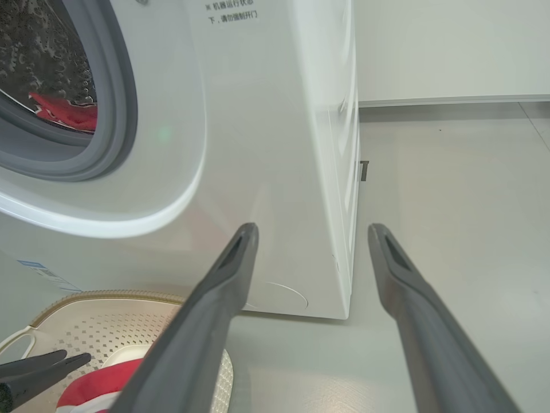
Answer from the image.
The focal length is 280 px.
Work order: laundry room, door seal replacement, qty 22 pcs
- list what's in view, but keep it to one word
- Laundry
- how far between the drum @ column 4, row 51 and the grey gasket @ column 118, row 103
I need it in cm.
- I'd say 36.6 cm.
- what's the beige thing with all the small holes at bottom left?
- It's a laundry basket.
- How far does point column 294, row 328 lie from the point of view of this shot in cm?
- Depth: 43.2 cm.
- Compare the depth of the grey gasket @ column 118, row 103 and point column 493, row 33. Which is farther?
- Point column 493, row 33 is the farther one.
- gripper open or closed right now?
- Open, jaws apart
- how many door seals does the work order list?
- 22 pcs
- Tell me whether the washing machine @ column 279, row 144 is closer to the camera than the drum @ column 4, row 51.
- yep
